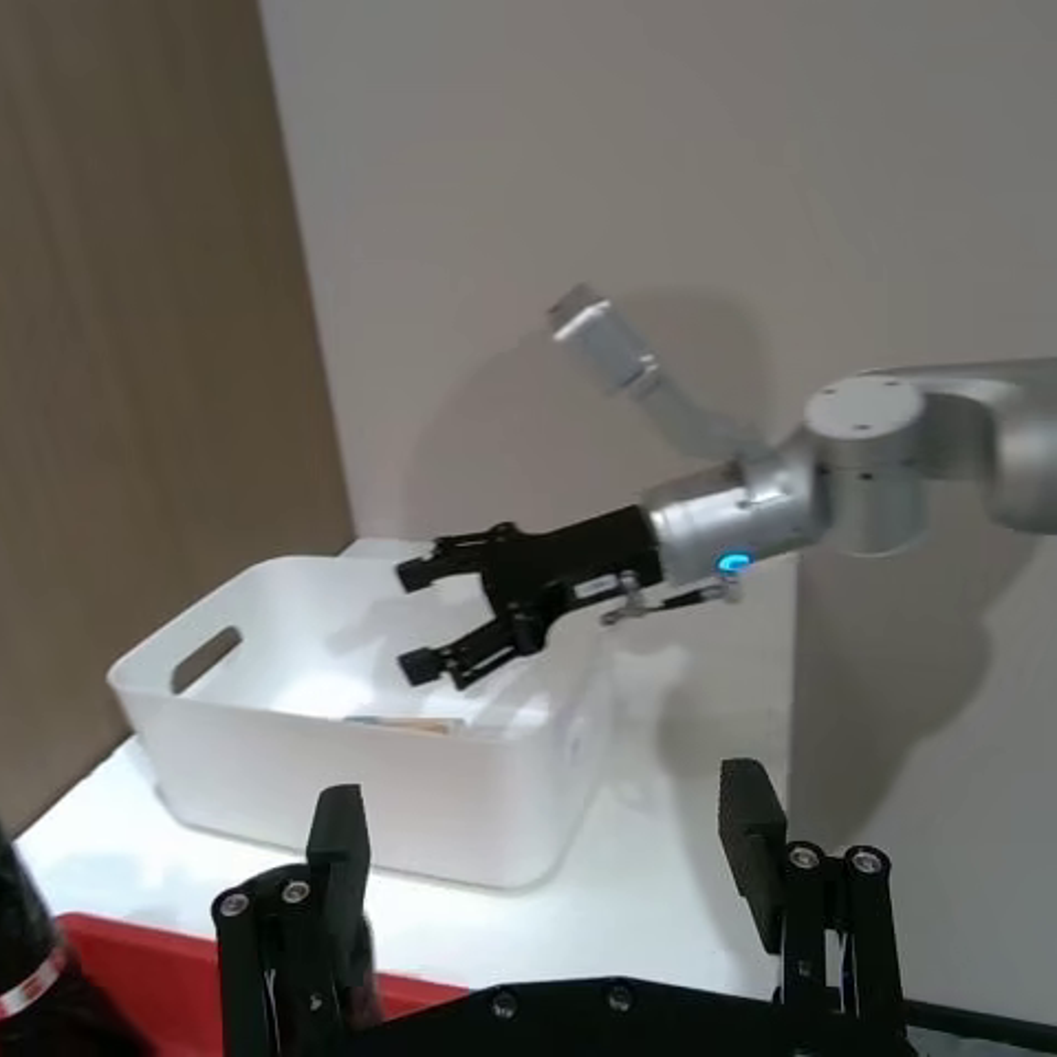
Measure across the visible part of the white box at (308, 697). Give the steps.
Actual size: about 31.8 cm
Endpoints: (120, 660), (602, 756)
Size in the image = sqrt((602 - 120)^2 + (756 - 660)^2) = 491 px
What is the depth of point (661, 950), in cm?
45.6
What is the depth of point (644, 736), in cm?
62.6
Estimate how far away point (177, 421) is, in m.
0.720
